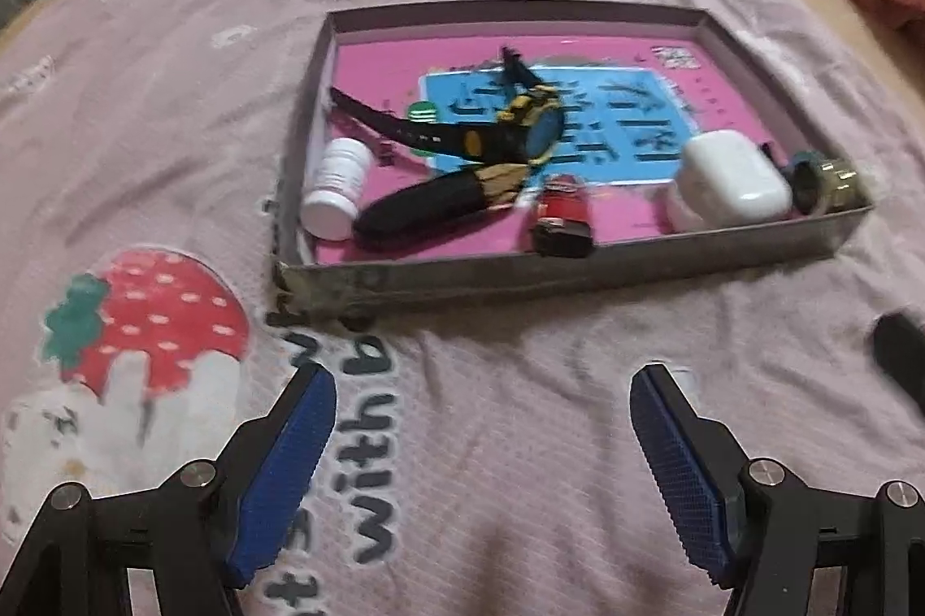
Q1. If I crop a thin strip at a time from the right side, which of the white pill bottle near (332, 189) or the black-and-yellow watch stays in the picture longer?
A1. the white pill bottle

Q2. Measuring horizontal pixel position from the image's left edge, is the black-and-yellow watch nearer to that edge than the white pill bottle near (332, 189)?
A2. no

